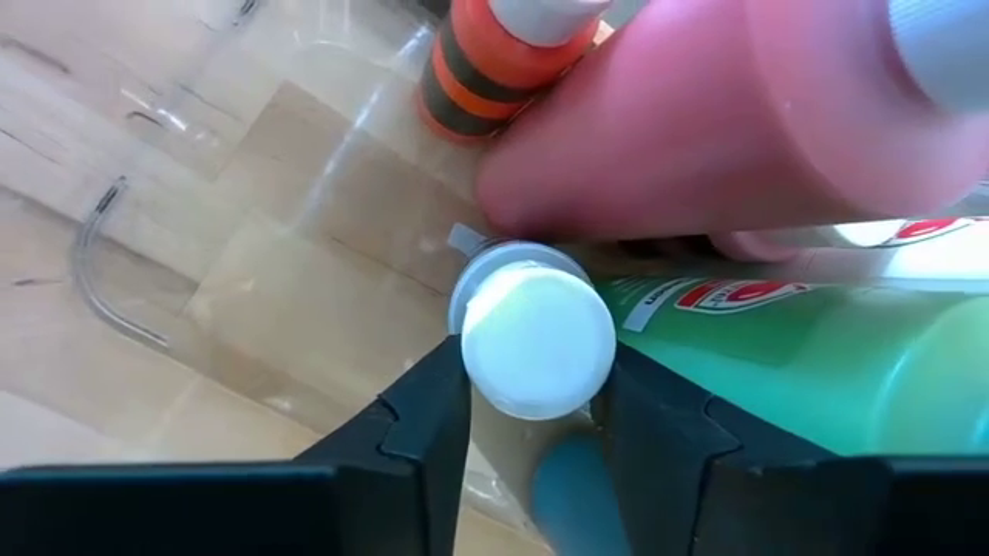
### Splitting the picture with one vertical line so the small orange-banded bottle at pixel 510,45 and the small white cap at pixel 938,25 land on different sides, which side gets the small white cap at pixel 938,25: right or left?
right

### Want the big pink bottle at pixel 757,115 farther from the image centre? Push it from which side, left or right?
left

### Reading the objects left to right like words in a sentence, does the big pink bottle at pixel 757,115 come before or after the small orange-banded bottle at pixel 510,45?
after

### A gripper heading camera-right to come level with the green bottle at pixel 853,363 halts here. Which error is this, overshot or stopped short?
stopped short

